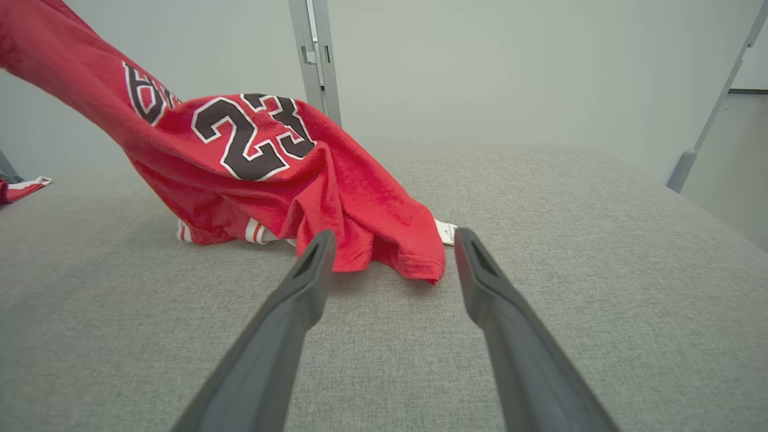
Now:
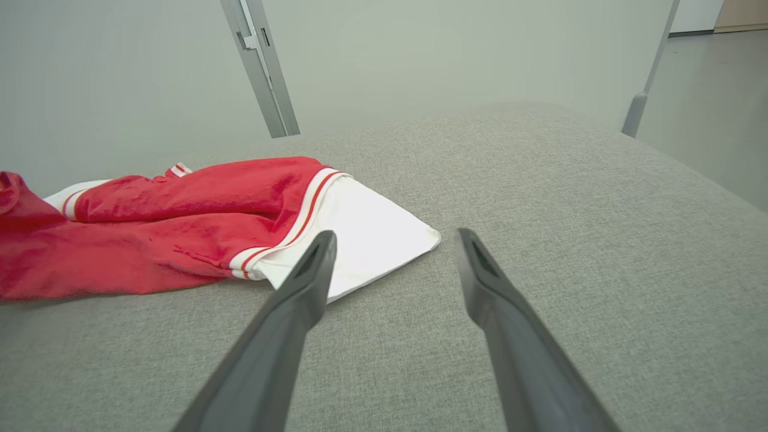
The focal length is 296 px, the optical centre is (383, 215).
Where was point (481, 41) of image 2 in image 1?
[534, 80]
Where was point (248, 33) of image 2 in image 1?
[312, 49]
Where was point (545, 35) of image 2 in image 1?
[600, 82]
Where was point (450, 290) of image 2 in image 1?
hidden
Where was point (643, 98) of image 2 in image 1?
[692, 155]
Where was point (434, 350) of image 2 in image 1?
[483, 395]
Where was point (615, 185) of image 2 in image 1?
[673, 250]
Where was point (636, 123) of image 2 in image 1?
[682, 179]
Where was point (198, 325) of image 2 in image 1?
hidden
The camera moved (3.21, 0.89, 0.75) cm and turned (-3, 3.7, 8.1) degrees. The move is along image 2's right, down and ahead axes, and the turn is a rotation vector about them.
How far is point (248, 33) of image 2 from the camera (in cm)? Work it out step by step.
Match in image 1: (312, 49)
Lens distortion: small
Without the rotation = (312, 49) rotated by (3, -3.7, -8.1) degrees = (264, 38)
Disparity in x = 264 − 248 = 16 px
Pixels from centre = 264 − 383 = -119 px
Depth = (focal length × move right − pixels from centre × move ahead) / disparity = (296 × 3.21 − (-119) × 0.75) / 16 = (950.16 − (-89.25)) / 16 = 1039.41 / 16 = 65.0 cm
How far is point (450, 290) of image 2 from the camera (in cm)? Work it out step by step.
Match in image 1: hidden, so can't triangulate
Depth ≈ 20.5 cm
